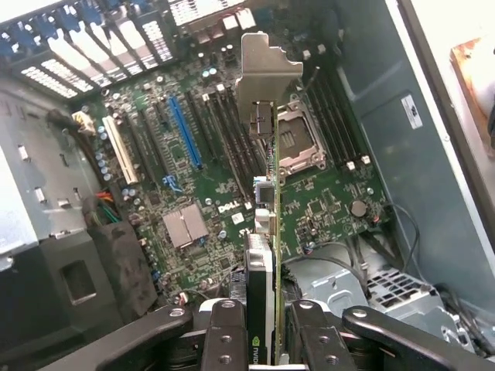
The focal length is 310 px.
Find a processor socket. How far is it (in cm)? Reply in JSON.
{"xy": [303, 152], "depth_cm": 38.2}
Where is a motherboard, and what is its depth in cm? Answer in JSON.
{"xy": [181, 164], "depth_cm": 37.9}
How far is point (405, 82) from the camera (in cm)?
27.1
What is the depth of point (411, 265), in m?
0.39
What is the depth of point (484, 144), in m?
0.42
